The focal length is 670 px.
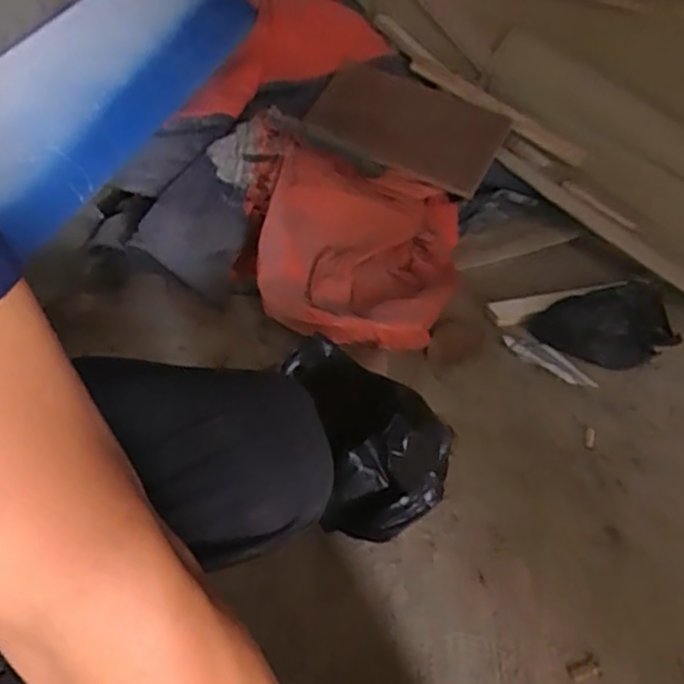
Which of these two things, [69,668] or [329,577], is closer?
[69,668]

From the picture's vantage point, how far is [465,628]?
63.4 centimetres

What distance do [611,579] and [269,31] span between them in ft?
3.727

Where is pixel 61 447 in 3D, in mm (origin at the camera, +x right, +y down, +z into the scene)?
(-93, 35, 223)

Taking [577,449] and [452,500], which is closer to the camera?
[452,500]

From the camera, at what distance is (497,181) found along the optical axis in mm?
1177

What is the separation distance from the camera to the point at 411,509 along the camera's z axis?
0.629 metres

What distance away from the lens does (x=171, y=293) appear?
40.24 inches

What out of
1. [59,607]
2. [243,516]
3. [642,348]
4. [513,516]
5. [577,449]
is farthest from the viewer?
[642,348]

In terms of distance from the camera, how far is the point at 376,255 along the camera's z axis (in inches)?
39.95

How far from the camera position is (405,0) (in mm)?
1278

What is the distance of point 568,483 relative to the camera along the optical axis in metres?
0.787

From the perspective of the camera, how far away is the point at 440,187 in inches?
45.00

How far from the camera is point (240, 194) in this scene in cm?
109.2

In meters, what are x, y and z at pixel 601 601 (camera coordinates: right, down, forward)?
(0.257, 0.257, 0.667)

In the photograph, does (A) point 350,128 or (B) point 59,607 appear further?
(A) point 350,128

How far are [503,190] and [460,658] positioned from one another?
2.685 feet

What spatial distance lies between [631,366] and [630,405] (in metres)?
0.085

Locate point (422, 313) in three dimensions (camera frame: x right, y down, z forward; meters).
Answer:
(0.110, -0.039, 0.921)

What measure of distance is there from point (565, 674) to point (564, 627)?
0.044 metres

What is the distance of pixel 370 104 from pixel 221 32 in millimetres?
284

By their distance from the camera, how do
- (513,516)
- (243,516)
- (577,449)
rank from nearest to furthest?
(243,516) → (513,516) → (577,449)

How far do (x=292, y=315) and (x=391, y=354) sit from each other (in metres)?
0.146
